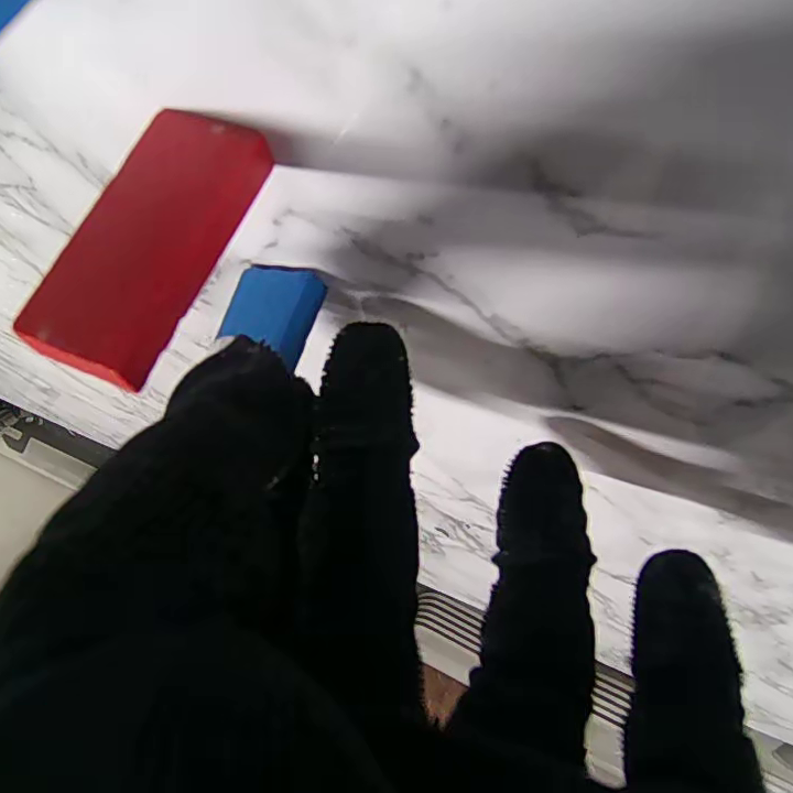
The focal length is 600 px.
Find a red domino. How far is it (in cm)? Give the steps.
Pixel: (107, 306)
Edge pixels: (71, 366), (218, 121)
Size in the image = √((218 - 71)² + (366 - 121)²) = 286 px
Actual size ≈ 4.3 cm
Distance from the camera = focal length × actual size / size in the image = 600 × 4.3 / 286 = 9.0 cm
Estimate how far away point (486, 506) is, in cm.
21.9
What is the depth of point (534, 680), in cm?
12.1
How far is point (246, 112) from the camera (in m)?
0.089
